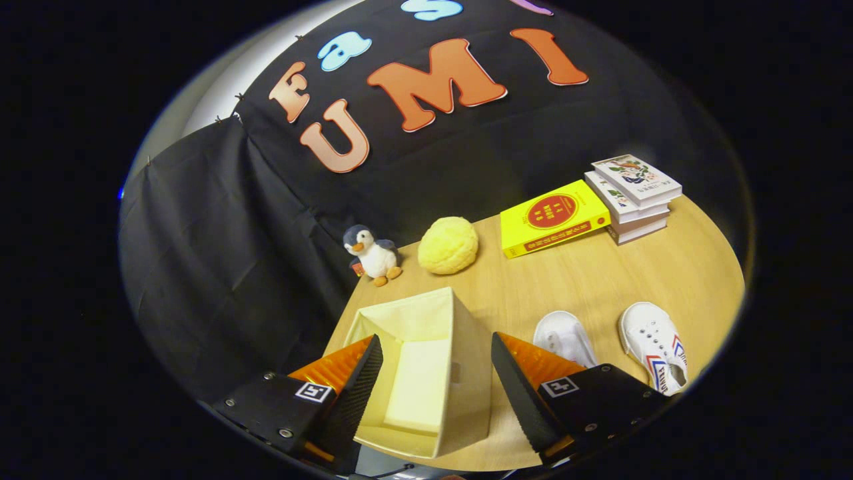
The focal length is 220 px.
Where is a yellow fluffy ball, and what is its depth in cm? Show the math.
Pixel: (448, 245)
Edges: (419, 245), (478, 245)
Apparent span = 478 − 419 = 59 px
True span ≈ 13.8 cm
Distance from the camera = focal length × true span / apparent span = 220 × 13.8 / 59 = 51.5 cm
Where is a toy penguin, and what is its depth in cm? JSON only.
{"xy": [374, 251], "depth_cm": 62.8}
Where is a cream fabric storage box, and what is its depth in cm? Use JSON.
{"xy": [428, 411], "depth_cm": 26.6}
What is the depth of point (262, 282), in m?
0.760
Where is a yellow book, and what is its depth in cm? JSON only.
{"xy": [567, 212], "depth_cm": 41.8}
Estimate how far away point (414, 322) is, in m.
0.353
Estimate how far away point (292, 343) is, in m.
0.794
